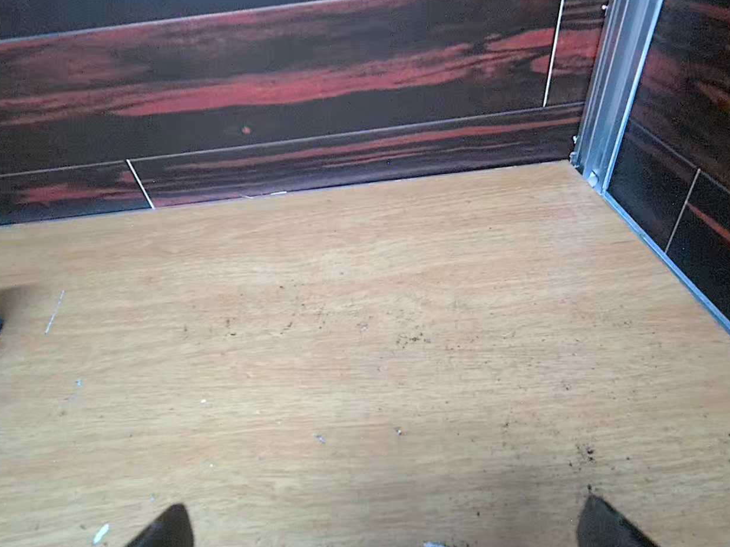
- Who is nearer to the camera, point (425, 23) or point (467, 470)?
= point (467, 470)
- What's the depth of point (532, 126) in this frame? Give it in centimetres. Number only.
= 41.5
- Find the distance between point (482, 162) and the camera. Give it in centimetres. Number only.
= 43.7
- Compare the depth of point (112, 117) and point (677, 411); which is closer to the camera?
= point (677, 411)
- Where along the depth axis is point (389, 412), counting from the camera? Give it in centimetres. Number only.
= 21.8
